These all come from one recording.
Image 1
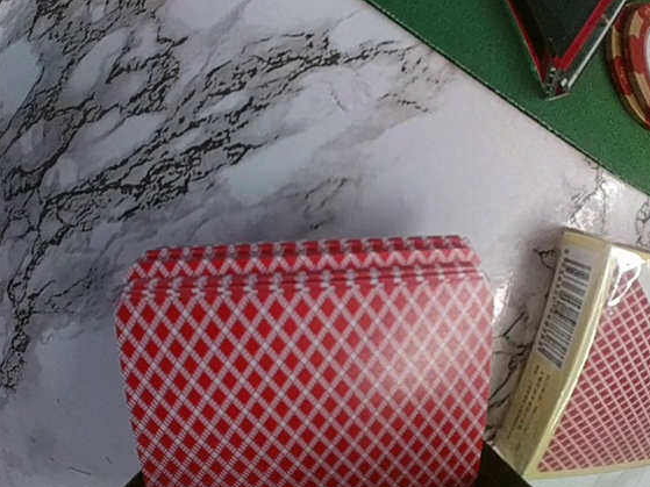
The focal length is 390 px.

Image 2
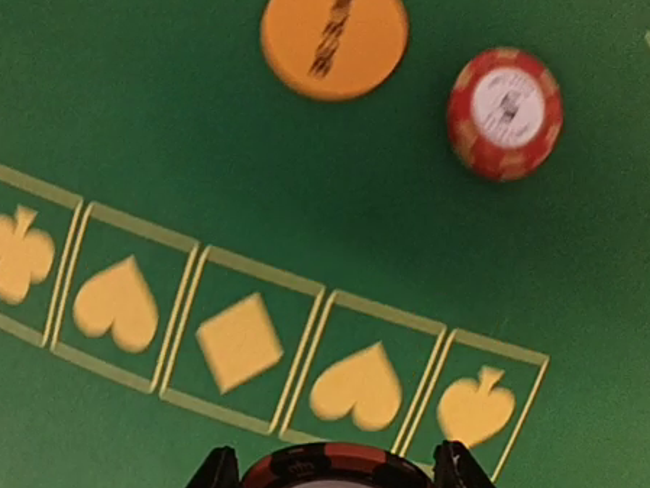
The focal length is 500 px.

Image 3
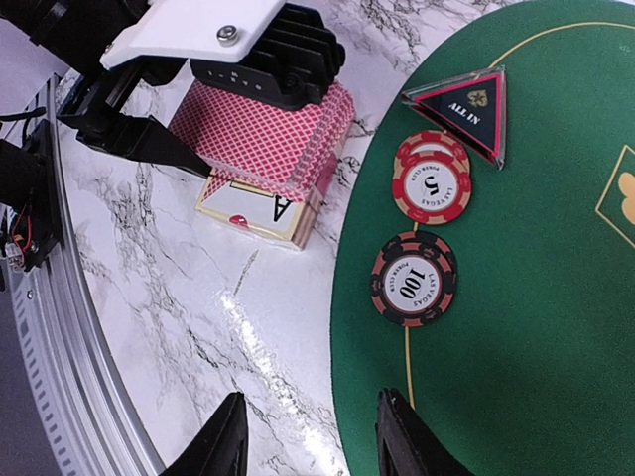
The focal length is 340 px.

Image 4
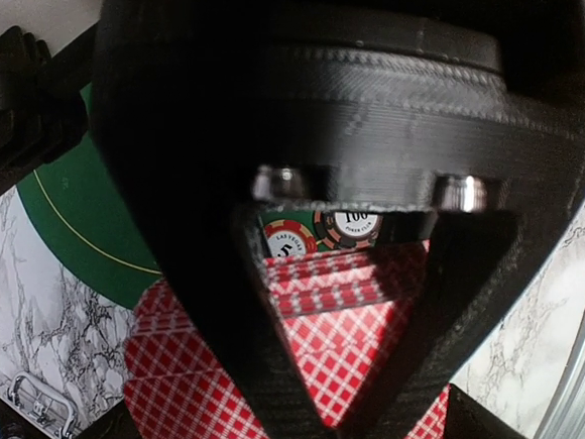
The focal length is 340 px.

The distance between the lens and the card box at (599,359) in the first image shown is 7 cm.
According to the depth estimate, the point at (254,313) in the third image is 18 cm from the camera.
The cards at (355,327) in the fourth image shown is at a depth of 5 cm.
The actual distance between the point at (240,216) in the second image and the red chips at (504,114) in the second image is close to 9 cm.
